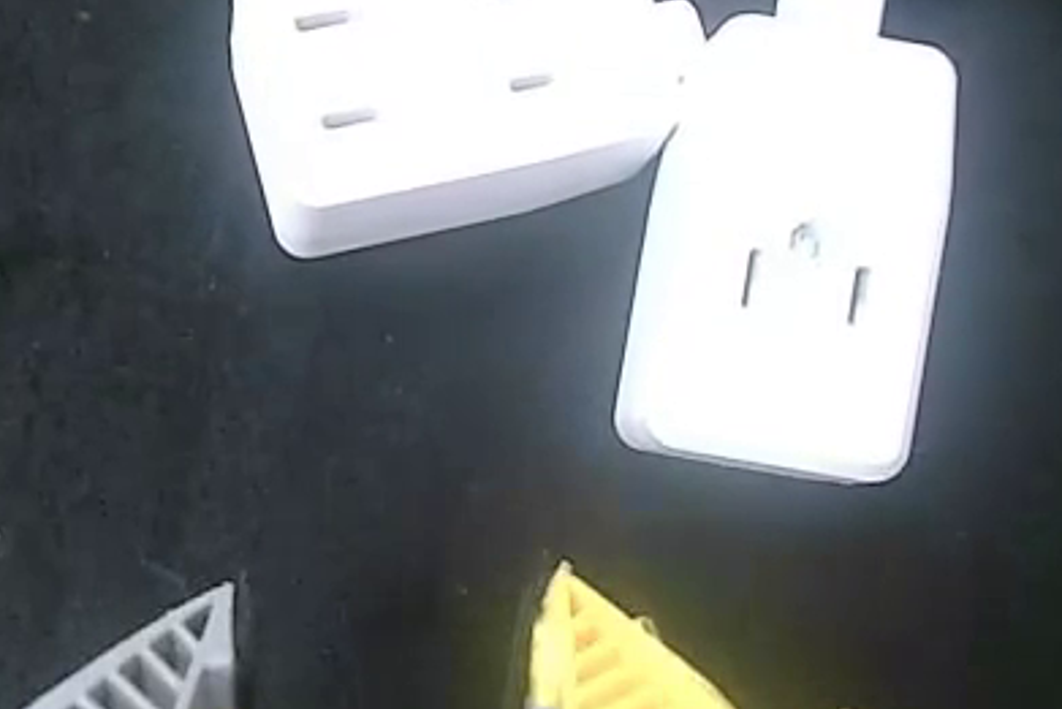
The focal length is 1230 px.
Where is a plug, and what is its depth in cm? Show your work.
Location: (446, 80)
Edge pixels: (245, 120), (700, 25)
Span in pixels = √((700 − 245)² + (120 − 25)²) = 465 px
Real span ≈ 5.2 cm
Distance from the camera = focal length × real span ÷ span in pixels = 1230 × 5.2 ÷ 465 = 13.8 cm
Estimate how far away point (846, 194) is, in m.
0.134
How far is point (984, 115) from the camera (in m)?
0.159
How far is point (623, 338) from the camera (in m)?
0.153
